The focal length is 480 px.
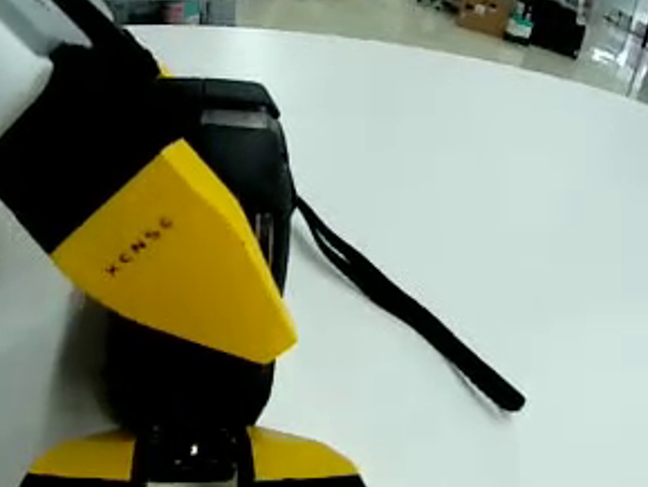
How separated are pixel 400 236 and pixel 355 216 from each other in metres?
0.025

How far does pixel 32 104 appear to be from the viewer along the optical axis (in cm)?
5.7

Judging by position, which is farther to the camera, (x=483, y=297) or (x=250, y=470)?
(x=483, y=297)

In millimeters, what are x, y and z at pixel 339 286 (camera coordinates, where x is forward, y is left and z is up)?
(203, -7, -18)

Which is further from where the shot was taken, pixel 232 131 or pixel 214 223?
pixel 232 131

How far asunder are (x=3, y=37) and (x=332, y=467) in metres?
0.097

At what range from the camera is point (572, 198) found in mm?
317

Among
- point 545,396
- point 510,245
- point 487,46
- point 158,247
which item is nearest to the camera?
point 158,247

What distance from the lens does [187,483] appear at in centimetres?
12.4

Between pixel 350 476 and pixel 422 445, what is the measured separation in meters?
0.075

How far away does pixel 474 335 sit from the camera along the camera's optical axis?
198 mm

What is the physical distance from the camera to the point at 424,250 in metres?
0.234

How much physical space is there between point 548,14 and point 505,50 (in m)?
1.032

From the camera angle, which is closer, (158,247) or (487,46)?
(158,247)

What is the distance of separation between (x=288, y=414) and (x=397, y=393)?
4.2 cm

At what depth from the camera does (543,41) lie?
4.458 m

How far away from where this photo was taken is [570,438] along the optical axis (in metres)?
0.165

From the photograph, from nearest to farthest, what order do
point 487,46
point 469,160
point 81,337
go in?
point 81,337 < point 469,160 < point 487,46

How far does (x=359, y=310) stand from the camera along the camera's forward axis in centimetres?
19.5

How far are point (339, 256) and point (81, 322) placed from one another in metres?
0.111

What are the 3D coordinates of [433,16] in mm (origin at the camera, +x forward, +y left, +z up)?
(4339, -1222, 2212)

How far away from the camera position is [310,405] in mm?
157

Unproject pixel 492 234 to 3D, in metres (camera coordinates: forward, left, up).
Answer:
(0.258, -0.096, 0.004)
